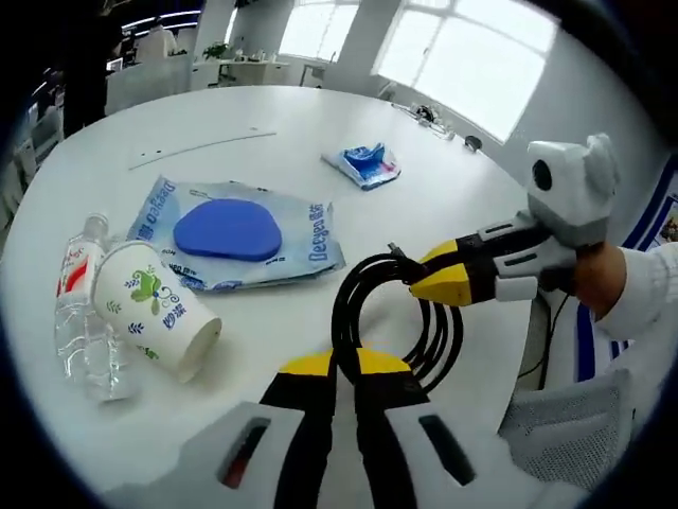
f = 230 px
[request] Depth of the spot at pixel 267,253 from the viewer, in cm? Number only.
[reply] 19.1
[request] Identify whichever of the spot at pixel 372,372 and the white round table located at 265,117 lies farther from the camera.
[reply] white round table located at 265,117
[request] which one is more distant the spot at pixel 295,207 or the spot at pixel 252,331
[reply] spot at pixel 295,207
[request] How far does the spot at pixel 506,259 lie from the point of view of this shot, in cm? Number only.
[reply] 12.8
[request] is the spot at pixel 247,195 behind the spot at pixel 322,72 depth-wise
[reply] nope
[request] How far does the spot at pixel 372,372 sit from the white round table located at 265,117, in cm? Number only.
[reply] 55.5
